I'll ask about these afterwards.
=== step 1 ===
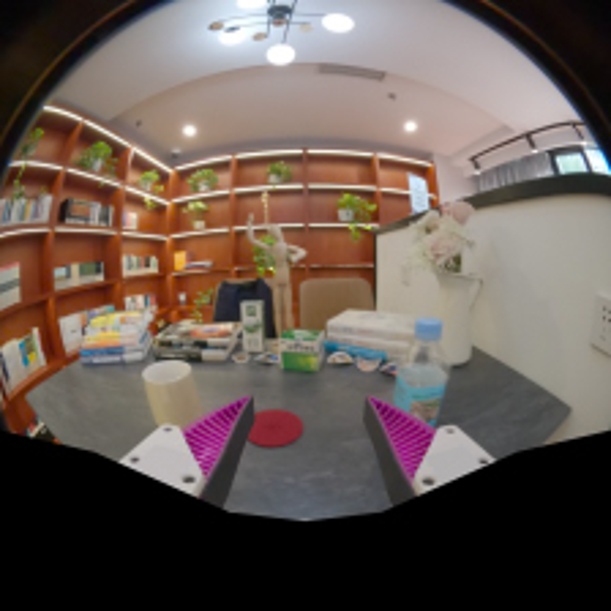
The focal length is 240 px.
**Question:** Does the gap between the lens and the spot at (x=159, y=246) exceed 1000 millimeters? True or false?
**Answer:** True

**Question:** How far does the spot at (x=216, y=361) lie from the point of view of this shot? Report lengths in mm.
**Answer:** Roughly 552 millimeters

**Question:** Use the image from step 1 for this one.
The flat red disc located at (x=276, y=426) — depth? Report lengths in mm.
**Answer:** Roughly 313 millimeters

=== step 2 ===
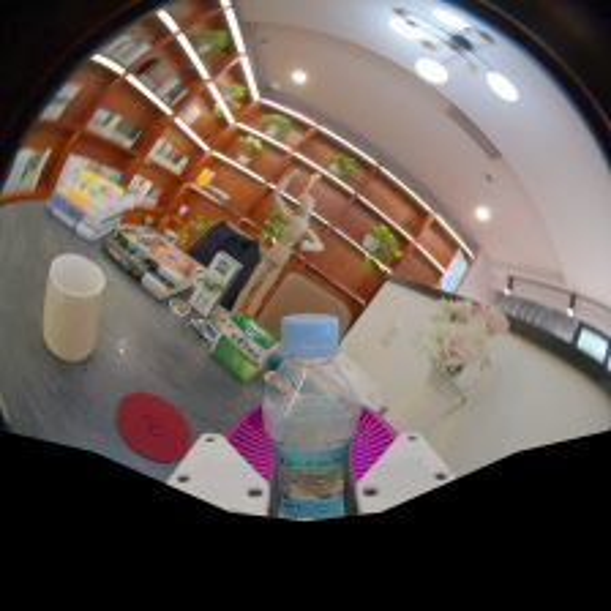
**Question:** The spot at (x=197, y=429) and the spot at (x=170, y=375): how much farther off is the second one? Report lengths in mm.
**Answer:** Roughly 44 millimeters

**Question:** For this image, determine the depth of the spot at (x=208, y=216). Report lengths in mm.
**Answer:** Roughly 2355 millimeters

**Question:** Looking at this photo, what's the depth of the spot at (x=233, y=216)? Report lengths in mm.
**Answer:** Roughly 2367 millimeters

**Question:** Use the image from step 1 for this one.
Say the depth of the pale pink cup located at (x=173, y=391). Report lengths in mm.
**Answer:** Roughly 269 millimeters

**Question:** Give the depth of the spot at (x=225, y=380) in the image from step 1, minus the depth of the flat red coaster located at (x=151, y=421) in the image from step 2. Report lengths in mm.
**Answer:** 271 millimeters

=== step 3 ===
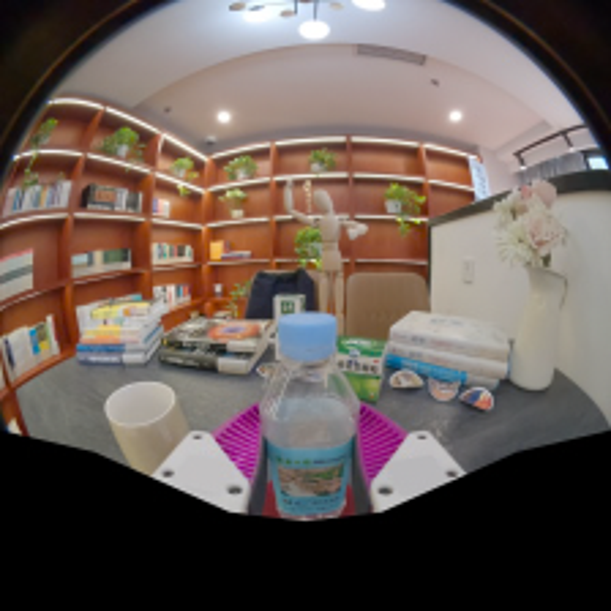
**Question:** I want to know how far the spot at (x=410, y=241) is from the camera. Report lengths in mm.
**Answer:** Roughly 2268 millimeters

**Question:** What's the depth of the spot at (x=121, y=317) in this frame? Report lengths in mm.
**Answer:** Roughly 452 millimeters

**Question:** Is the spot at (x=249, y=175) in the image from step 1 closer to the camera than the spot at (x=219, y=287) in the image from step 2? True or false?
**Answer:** False

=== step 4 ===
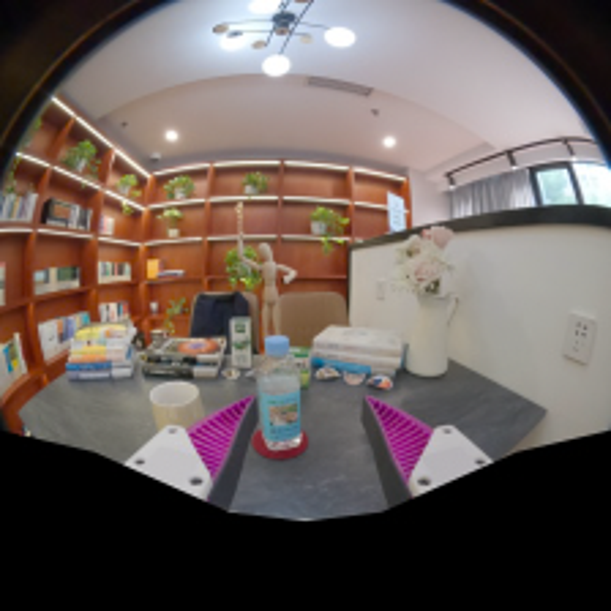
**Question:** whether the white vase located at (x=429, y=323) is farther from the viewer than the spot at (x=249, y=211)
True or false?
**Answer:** False

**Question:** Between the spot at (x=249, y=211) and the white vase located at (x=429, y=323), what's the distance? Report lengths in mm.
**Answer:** Roughly 2420 millimeters

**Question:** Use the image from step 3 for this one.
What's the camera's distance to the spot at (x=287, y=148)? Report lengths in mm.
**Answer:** Roughly 2247 millimeters

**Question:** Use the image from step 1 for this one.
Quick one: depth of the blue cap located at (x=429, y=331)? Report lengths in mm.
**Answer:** Roughly 223 millimeters

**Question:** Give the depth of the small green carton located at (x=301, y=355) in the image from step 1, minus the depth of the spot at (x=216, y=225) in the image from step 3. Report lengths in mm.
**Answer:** -1925 millimeters

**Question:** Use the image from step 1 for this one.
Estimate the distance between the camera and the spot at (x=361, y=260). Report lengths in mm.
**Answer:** Roughly 2617 millimeters

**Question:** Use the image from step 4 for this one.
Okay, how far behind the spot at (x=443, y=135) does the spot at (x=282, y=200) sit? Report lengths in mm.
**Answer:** Roughly 835 millimeters

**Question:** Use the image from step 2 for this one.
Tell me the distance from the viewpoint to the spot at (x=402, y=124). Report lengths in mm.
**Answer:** Roughly 1480 millimeters

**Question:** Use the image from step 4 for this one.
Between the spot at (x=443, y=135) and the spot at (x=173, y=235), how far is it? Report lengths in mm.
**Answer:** Roughly 3047 millimeters

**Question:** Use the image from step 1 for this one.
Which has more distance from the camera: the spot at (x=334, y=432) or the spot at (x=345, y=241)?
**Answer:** The spot at (x=345, y=241)

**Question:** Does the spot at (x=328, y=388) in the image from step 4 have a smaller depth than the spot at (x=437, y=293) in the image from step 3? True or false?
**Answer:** True

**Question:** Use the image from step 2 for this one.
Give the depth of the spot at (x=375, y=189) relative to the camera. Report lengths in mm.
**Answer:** Roughly 2346 millimeters

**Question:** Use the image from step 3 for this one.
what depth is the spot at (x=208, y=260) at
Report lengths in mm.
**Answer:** Roughly 2488 millimeters

